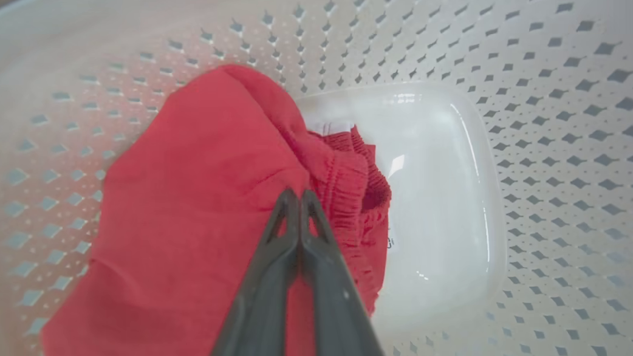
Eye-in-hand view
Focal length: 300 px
Q1. Seen from the camera, which is farther off, the surface at (x=420, y=211) or the surface at (x=149, y=71)?
A1. surface at (x=420, y=211)

Q2. In the actual world, the surface at (x=468, y=1) is how far from the surface at (x=420, y=211) in cm? No need to be exact.
A2. 16

Q3. How much further from the lens than the surface at (x=494, y=8) is the surface at (x=439, y=159) in cm? No need to be exact.
A3. 9

Q4. ok so the surface at (x=468, y=1) and the surface at (x=434, y=176), which one is further away from the camera in this shot
A4. surface at (x=434, y=176)

Q5. Along the viewing direction, how far away is the surface at (x=494, y=32) in cm? No need to be exact.
A5. 18

